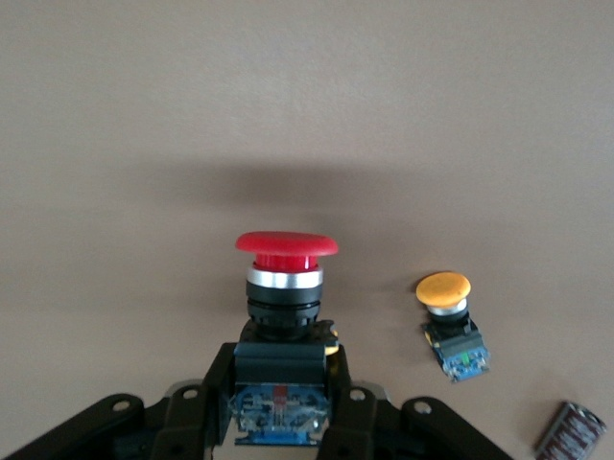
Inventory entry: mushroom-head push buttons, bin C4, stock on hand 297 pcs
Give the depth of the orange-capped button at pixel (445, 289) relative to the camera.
27.1 cm

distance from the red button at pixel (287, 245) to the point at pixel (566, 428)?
33.4 cm

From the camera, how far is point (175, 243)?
27.8 cm

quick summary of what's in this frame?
A black gripper is at a red mushroom-head push button, with a yellow-orange one and a dark printed object off to the right on a plain pale surface.

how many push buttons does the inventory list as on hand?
297 pcs

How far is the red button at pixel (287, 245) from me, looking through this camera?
14.0 cm

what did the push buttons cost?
Can't tell the price from a photo.

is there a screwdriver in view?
No, there's no screwdriver in view.

